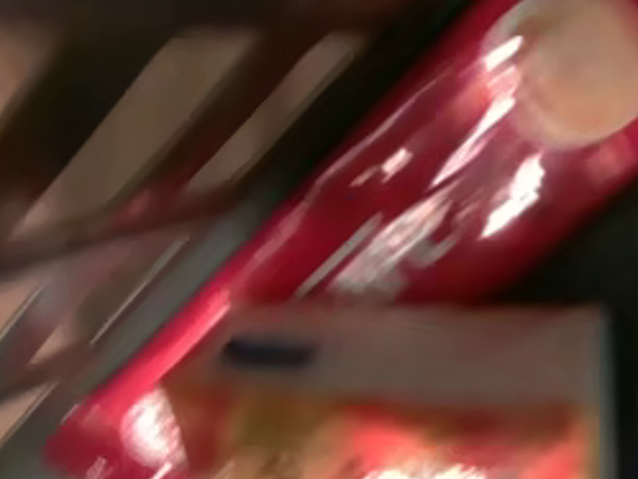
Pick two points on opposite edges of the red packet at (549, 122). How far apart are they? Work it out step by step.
Actual span ≈ 2.7 cm
Edges: (466, 13), (606, 196)
Span in pixels = √((606 - 466)² + (196 - 13)²) = 230 px
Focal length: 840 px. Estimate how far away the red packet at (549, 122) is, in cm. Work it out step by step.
Distance from the camera = focal length × actual span / span in pixels = 840 × 2.7 / 230 = 9.9 cm
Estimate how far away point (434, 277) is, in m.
0.11
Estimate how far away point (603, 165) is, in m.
0.10
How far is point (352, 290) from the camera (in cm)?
11.1
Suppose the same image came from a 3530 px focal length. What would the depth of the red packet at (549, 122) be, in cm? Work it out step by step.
Distance from the camera = focal length × actual span / span in pixels = 3530 × 2.7 / 230 = 41.4 cm
